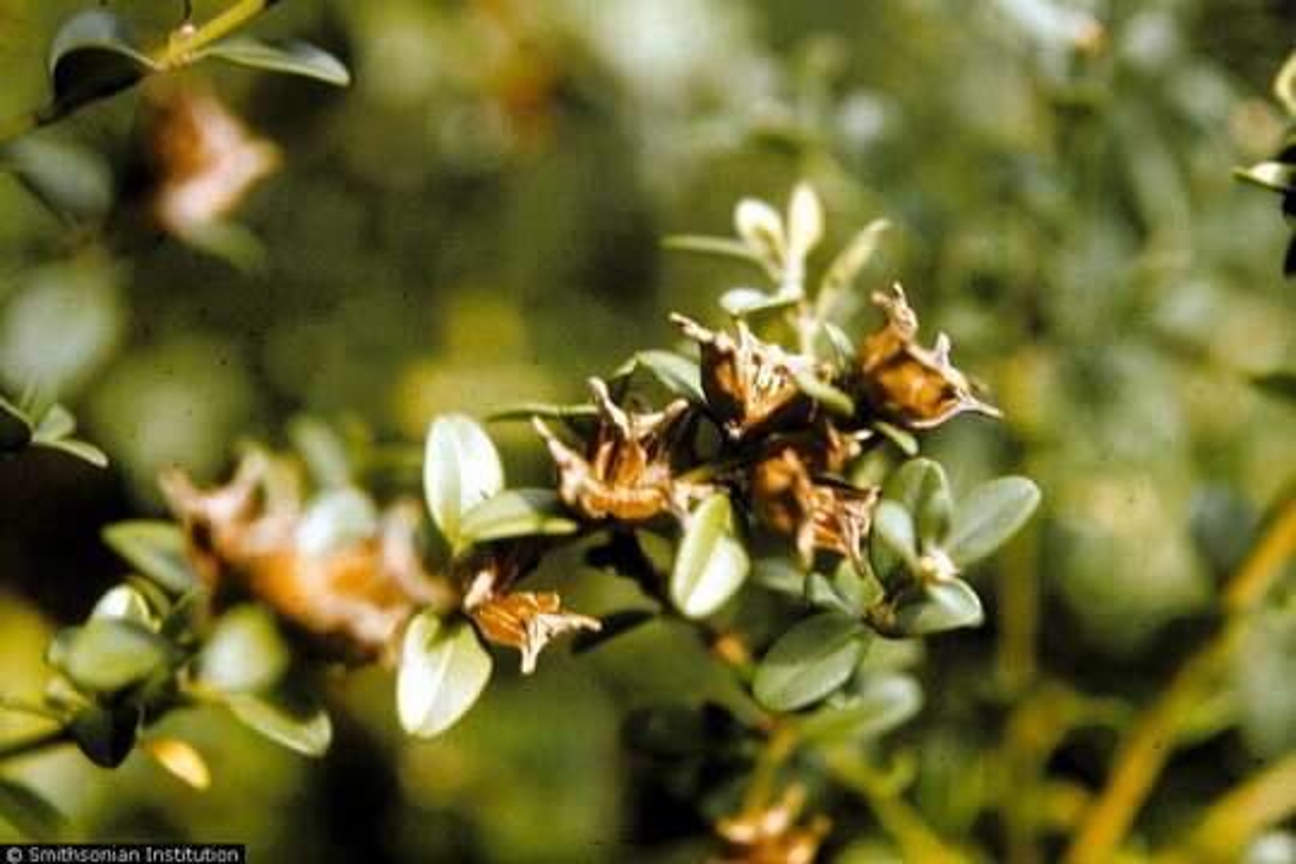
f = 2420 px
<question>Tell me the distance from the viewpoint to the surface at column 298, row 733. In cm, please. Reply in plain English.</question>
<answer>About 21.8 cm from the camera.</answer>
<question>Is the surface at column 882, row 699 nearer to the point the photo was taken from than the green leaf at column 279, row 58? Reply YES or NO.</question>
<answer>NO</answer>
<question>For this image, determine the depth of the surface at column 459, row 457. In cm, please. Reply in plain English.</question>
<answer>Approximately 22.6 cm.</answer>
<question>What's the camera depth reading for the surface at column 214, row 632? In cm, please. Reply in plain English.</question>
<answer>Close to 21.5 cm.</answer>
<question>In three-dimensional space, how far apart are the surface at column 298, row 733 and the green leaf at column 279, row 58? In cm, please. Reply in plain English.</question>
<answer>Around 6.2 cm, point to point.</answer>
